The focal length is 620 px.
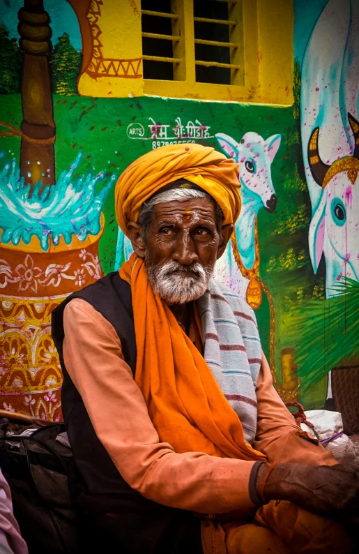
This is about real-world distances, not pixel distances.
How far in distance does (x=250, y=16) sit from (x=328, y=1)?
0.72 metres

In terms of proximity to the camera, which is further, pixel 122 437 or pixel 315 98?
pixel 315 98

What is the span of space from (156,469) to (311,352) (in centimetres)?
290

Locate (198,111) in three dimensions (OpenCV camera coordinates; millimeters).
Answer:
(140, -1223, 4613)

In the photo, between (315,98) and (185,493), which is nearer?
(185,493)

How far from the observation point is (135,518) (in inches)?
103

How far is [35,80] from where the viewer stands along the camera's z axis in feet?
13.3

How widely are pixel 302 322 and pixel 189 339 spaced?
234 cm

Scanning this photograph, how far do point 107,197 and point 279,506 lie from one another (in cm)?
256

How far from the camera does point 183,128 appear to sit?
4578mm

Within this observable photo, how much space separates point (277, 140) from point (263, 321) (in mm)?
1425

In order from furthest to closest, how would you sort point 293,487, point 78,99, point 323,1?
point 323,1, point 78,99, point 293,487

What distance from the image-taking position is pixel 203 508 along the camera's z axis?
7.95ft

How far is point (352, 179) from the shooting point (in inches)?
205

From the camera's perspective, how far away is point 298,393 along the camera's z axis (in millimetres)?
5051

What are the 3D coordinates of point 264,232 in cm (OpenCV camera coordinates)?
(67, -35, 489)

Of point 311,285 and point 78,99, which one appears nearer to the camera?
point 78,99

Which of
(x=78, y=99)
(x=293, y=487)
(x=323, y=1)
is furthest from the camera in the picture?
(x=323, y=1)

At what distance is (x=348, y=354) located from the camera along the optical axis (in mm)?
5258

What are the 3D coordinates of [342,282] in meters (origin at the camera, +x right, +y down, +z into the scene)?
(1.37, 0.05, 5.21)

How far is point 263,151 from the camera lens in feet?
15.9

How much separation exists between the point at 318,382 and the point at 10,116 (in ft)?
10.3

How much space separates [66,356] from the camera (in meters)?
2.79
